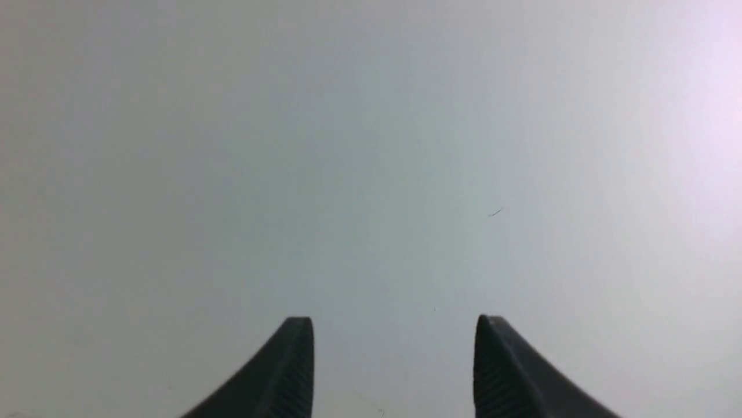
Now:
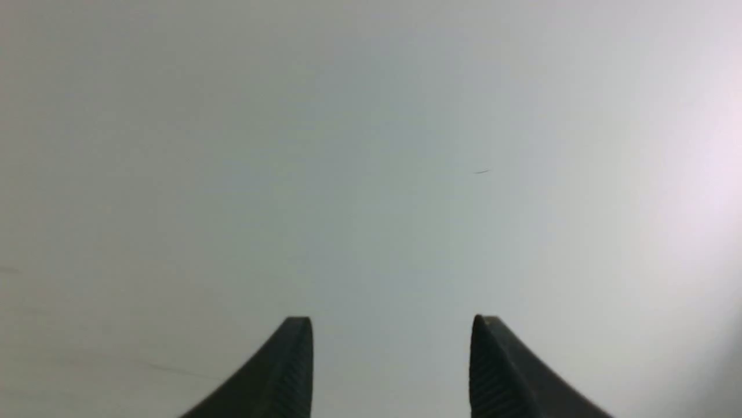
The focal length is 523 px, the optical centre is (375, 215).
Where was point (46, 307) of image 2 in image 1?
out of view
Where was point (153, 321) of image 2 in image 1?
out of view
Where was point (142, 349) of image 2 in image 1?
out of view
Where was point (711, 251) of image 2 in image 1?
out of view
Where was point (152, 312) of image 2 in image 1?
out of view
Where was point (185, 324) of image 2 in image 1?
out of view
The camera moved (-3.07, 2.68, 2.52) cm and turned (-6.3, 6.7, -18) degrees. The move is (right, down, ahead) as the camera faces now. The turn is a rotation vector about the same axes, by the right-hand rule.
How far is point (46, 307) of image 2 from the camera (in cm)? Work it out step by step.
Match in image 1: out of view, so can't triangulate
Estimated depth ≈ 62.3 cm
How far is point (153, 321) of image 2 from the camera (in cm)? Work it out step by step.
Match in image 1: out of view, so can't triangulate
Estimated depth ≈ 67.0 cm
